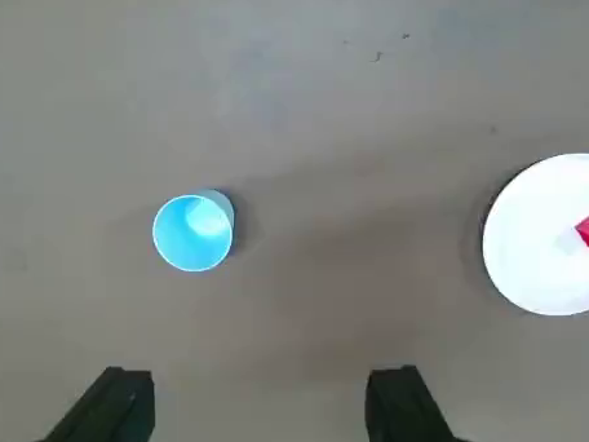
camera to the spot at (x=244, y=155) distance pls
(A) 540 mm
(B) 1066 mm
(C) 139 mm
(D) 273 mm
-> A
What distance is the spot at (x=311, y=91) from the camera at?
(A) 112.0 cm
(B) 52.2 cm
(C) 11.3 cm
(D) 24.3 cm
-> B
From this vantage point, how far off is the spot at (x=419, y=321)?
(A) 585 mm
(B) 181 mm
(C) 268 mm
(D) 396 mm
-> A
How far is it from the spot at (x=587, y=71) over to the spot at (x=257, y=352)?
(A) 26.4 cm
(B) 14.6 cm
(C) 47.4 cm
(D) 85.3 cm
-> C
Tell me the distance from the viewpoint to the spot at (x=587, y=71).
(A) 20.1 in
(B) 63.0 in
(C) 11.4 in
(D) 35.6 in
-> A
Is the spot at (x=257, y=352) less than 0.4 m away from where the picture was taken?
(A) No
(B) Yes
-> A
